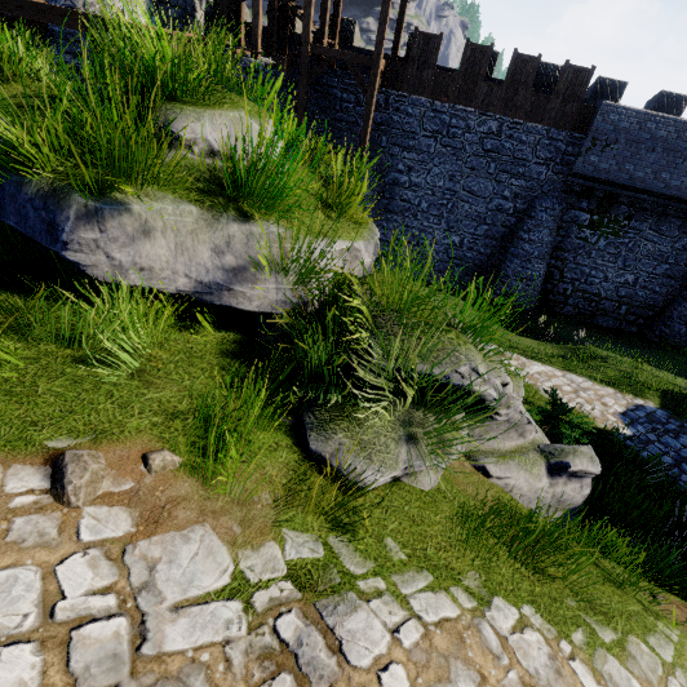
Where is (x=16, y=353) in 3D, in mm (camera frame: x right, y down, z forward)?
(-2203, 75, 2885)

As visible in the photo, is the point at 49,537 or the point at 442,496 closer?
the point at 49,537

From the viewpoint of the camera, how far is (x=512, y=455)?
16.5 feet

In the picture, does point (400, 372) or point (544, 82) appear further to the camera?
point (544, 82)

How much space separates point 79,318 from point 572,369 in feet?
41.2

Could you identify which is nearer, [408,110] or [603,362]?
[603,362]

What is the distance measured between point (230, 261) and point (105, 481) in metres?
2.00

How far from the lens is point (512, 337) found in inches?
640

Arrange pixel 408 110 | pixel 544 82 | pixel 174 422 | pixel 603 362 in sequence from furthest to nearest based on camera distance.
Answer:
1. pixel 544 82
2. pixel 408 110
3. pixel 603 362
4. pixel 174 422

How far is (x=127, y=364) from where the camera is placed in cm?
318

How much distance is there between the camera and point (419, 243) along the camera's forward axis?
69.7ft

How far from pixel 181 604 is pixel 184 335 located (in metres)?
2.22

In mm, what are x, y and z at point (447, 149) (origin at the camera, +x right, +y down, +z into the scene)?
(4689, -8638, 18842)

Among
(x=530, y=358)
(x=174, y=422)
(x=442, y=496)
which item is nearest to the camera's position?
(x=174, y=422)

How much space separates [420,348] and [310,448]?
1257 mm

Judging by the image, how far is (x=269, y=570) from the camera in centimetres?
241

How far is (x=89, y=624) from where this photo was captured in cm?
185

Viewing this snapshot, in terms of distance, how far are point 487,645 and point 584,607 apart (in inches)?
54.2

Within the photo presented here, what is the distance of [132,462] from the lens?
102 inches

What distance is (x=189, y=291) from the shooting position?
3.61m

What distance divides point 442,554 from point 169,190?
3.70 metres

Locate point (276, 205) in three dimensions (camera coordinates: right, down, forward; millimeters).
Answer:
(-622, -1293, 4036)

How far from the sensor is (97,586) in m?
1.99
